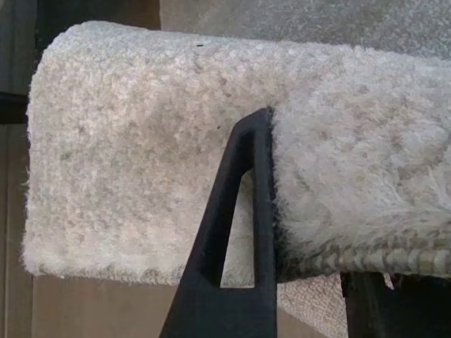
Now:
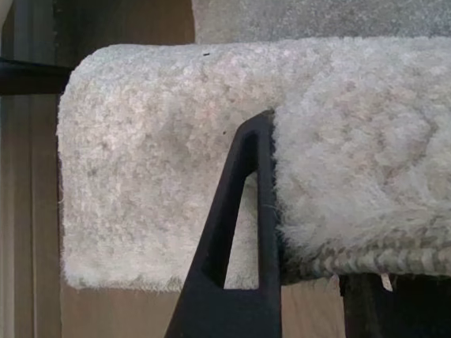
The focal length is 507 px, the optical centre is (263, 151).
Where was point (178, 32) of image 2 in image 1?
hidden
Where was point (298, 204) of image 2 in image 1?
moved
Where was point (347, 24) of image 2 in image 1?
hidden
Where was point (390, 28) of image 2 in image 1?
hidden
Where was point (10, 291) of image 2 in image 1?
out of view
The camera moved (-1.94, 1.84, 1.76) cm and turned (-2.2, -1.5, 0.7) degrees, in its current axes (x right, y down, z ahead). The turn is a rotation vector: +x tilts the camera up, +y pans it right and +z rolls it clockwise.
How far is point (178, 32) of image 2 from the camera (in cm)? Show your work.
Match in image 1: hidden, so can't triangulate
Depth ≈ 52.3 cm
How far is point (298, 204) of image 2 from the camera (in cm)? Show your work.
Match in image 1: it moved, so can't triangulate
Depth ≈ 10.8 cm
